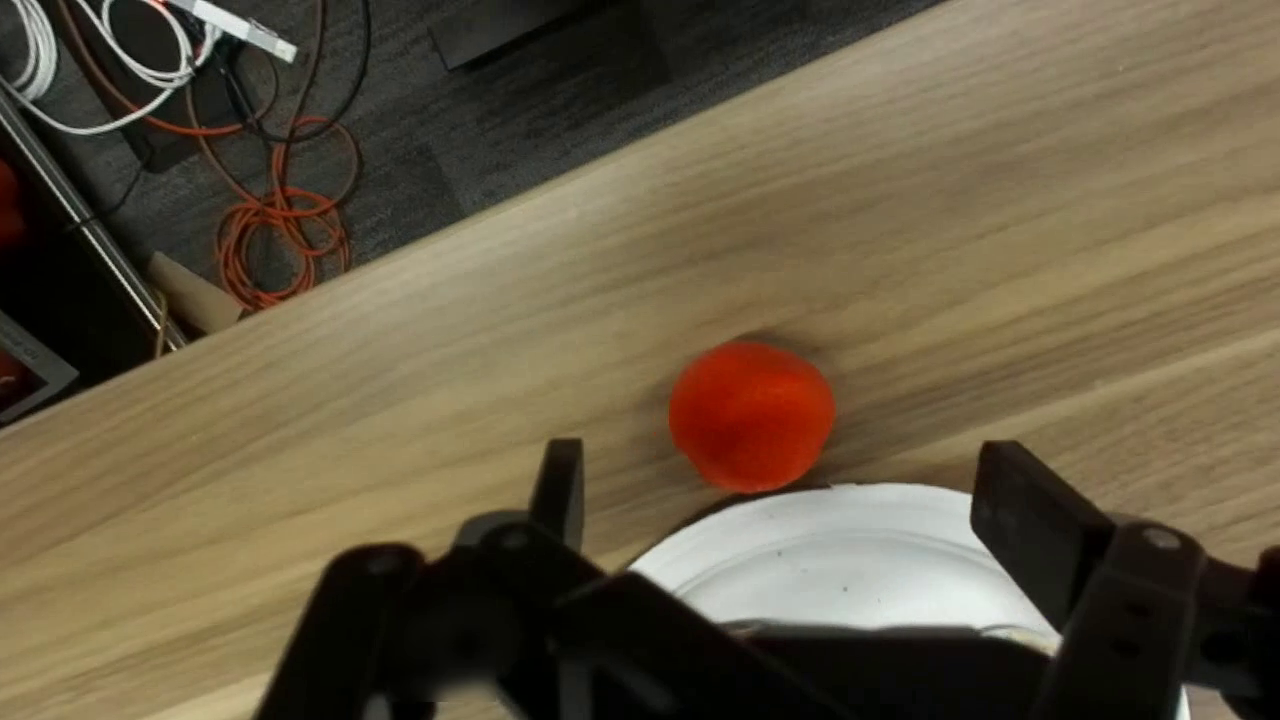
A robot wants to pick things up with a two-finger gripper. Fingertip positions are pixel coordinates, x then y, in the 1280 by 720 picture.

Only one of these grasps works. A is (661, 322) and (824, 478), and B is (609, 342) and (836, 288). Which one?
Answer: A

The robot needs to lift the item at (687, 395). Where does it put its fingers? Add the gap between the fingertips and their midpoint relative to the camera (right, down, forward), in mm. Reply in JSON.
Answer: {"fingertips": [[638, 430], [856, 370]], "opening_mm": 67, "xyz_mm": [31, 11, 221]}

